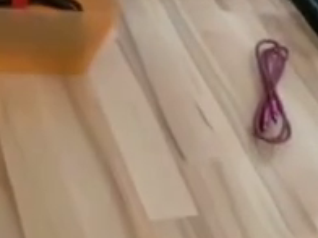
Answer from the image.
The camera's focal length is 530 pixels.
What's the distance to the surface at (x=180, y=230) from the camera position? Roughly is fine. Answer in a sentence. From where the picture was taken, the surface at (x=180, y=230) is about 38 cm away.
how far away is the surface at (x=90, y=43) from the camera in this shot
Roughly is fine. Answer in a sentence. The scene depth at the surface at (x=90, y=43) is 44 cm.
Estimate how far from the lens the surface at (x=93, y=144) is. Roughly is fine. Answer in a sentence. The surface at (x=93, y=144) has a depth from the camera of 41 cm.
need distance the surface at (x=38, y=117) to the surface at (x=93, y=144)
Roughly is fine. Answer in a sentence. Going straight from the surface at (x=38, y=117) to the surface at (x=93, y=144) covers 5 cm.
